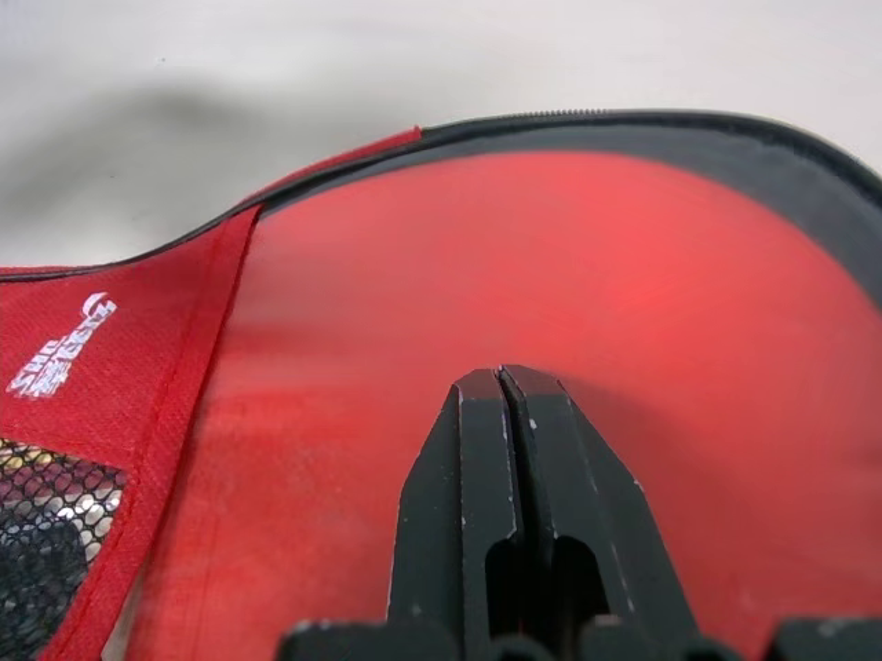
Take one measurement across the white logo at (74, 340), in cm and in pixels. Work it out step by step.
Actual span ≈ 2.9 cm
Edges: (24, 395), (112, 301)
Span in pixels = √((112 - 24)² + (395 - 301)²) = 129 px
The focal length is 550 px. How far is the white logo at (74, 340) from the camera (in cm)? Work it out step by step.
Depth = focal length × actual span / span in pixels = 550 × 2.9 / 129 = 12.4 cm
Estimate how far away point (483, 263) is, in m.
0.128
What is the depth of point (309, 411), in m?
0.115
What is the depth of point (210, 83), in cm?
26.1
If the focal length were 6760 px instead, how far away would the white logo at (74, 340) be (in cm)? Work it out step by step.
Depth = focal length × actual span / span in pixels = 6760 × 2.9 / 129 = 152.0 cm
